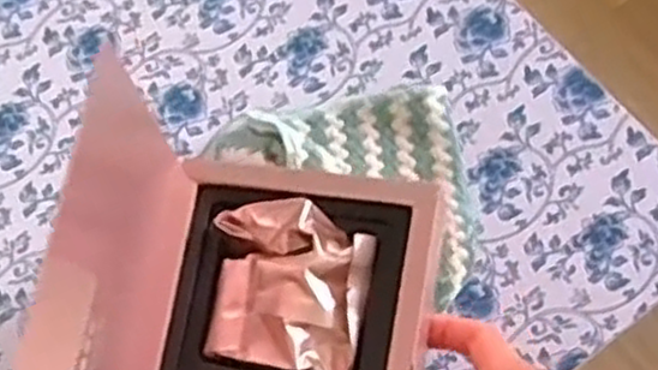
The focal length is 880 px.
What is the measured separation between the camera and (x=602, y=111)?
1.514ft

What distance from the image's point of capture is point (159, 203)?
0.393m

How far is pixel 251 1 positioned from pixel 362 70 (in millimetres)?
74

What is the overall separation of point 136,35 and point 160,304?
177 millimetres

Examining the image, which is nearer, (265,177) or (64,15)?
(265,177)

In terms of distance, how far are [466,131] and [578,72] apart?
66mm

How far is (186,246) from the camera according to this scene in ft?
1.272

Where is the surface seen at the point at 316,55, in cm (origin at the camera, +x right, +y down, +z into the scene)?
(-0.8, -6.8, 48.2)

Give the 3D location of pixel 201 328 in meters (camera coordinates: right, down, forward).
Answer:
(-0.057, 0.064, 0.381)

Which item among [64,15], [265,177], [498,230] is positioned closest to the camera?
[265,177]

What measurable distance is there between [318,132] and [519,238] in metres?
0.114

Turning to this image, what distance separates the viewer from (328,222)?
0.385 meters

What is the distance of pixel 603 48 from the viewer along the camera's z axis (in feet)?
3.838

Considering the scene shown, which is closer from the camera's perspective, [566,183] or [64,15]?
[566,183]

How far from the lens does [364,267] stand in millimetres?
373

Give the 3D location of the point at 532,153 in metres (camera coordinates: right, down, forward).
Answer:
(0.103, -0.015, 0.456)

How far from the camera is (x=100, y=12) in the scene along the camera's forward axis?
49.7 centimetres

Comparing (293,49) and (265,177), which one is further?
(293,49)

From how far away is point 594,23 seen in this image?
1176 millimetres

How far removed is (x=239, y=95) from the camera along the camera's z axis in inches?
18.68

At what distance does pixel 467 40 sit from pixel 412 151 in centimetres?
7.5

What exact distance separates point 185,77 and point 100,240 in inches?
4.88

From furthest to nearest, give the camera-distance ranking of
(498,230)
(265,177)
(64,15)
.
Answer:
(64,15) → (498,230) → (265,177)
